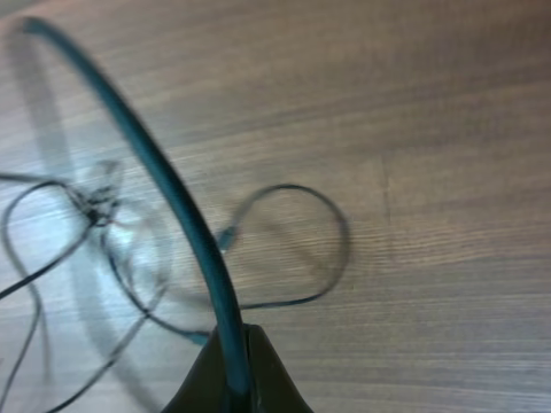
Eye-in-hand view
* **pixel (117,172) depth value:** 39 centimetres
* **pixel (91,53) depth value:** 42 centimetres
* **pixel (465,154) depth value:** 33 centimetres
